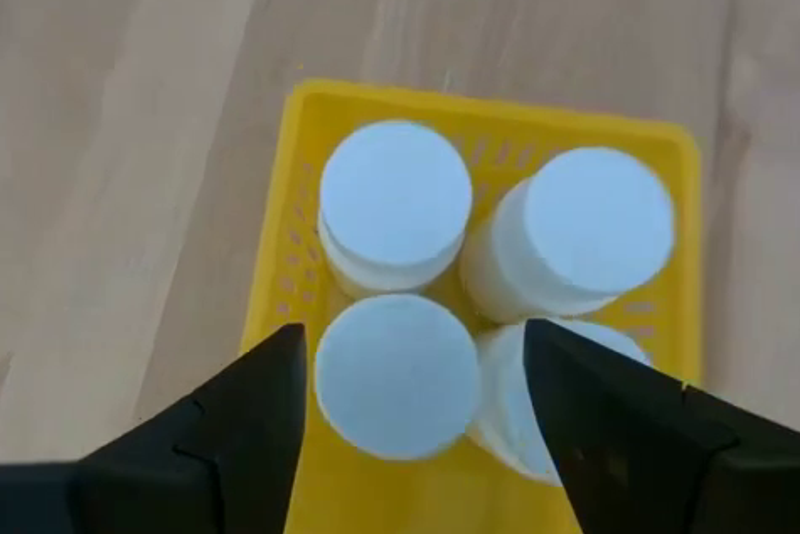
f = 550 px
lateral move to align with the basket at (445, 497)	0.017m right
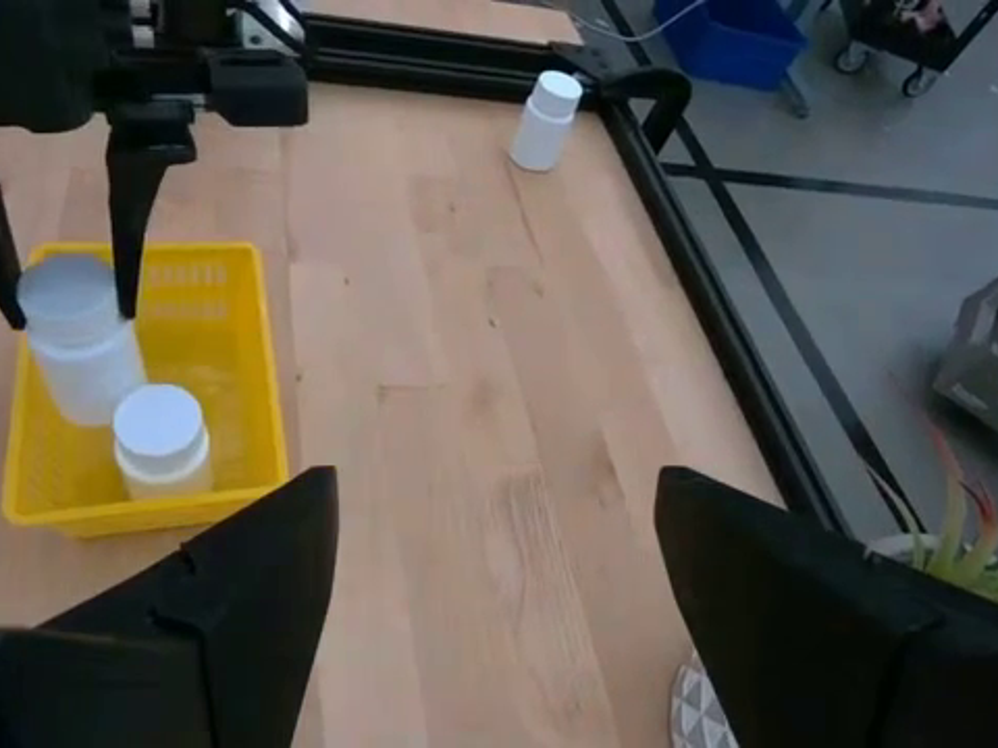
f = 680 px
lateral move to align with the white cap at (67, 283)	0.146m left
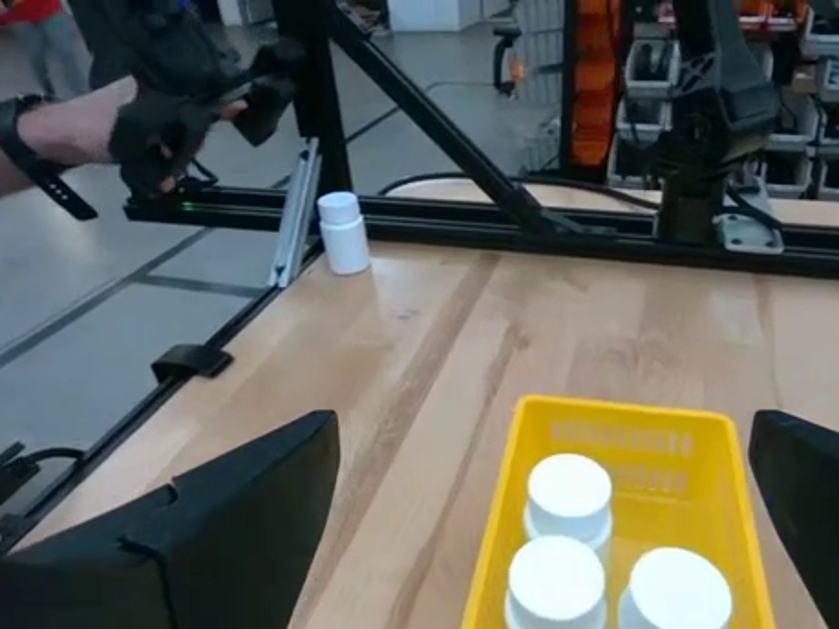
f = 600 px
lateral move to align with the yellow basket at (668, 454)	0.088m right
